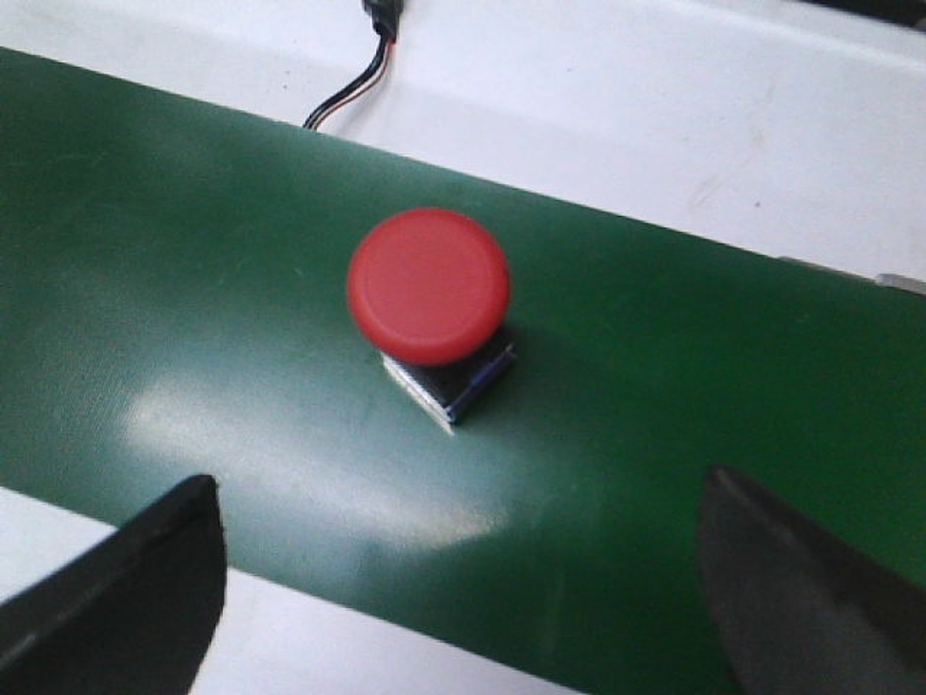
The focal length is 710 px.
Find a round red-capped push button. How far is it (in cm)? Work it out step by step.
Position in the image: (428, 271)
Edge pixels: (347, 287), (508, 287)
Size in pixels = 508 − 347 = 161 px
Physical size ≈ 3.7 cm
Depth = focal length × physical size ÷ size in pixels = 710 × 3.7 ÷ 161 = 16.3 cm
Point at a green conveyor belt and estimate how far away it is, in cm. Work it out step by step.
Position in the image: (181, 339)
Edge pixels: (381, 617), (498, 186)
Size in pixels = √((498 − 381)² + (617 − 186)²) = 447 px
Physical size ≈ 14.5 cm
Depth = focal length × physical size ÷ size in pixels = 710 × 14.5 ÷ 447 = 23.0 cm
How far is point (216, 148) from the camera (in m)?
0.257
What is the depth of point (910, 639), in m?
0.068
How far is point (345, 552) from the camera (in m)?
0.217
